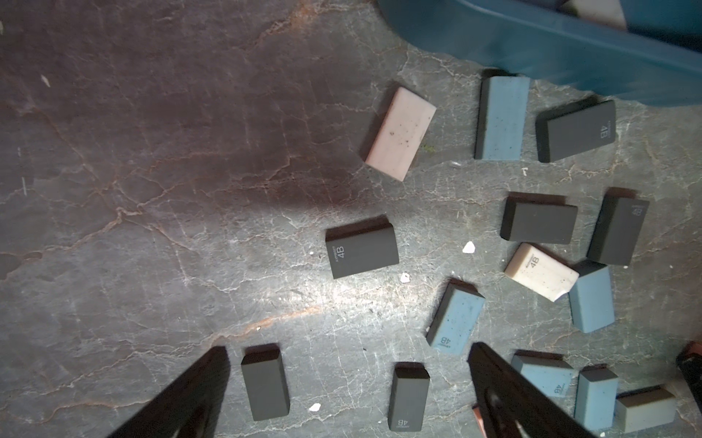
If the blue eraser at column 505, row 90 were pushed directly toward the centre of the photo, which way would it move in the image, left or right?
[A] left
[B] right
[A] left

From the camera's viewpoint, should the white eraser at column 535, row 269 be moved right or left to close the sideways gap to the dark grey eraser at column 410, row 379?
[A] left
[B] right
[A] left

